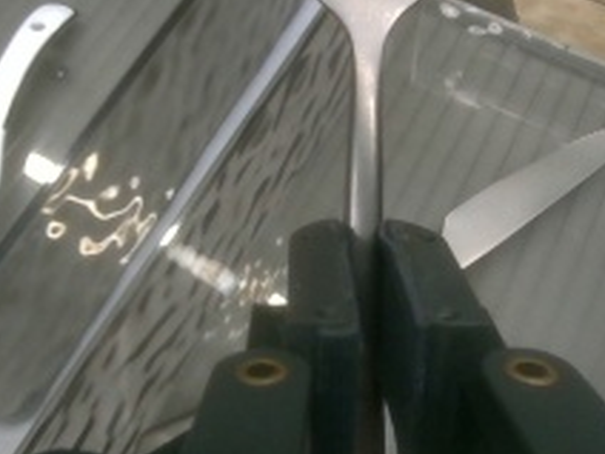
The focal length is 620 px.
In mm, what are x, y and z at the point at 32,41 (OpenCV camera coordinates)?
(-112, -77, 257)

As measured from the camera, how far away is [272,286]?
0.758ft

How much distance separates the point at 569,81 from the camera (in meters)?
0.27

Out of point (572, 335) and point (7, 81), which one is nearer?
point (572, 335)

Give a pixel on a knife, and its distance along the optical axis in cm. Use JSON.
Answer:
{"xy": [543, 189], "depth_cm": 24.2}

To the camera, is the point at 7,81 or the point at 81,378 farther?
the point at 7,81

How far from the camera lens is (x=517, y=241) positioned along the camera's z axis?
0.24m

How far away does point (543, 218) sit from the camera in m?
0.24

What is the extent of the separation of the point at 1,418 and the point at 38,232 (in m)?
0.07

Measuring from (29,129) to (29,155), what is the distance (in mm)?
12

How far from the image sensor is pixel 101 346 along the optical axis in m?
0.15

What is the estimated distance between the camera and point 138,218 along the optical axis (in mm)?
223

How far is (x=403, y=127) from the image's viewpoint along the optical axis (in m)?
0.26

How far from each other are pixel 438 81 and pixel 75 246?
16.4 cm

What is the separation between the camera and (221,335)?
224 mm

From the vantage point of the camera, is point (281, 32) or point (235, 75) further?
point (281, 32)

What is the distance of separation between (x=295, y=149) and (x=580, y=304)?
4.71 inches

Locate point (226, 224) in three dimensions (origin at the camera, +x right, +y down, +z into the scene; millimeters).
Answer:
(-23, -1, 193)
